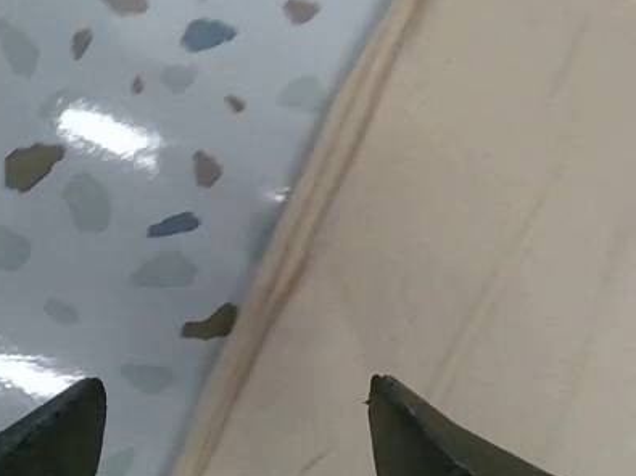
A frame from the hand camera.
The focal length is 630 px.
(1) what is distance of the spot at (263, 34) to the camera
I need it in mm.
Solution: Its depth is about 193 millimeters.
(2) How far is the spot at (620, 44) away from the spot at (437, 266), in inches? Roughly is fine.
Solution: I'd say 4 inches.
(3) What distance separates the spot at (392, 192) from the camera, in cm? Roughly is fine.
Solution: I'd say 20 centimeters.
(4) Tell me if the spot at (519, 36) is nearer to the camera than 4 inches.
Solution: no
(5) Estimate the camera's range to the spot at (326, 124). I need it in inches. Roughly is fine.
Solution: It's about 8 inches away.
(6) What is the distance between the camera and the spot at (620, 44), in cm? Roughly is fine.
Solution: It's 21 centimeters away.
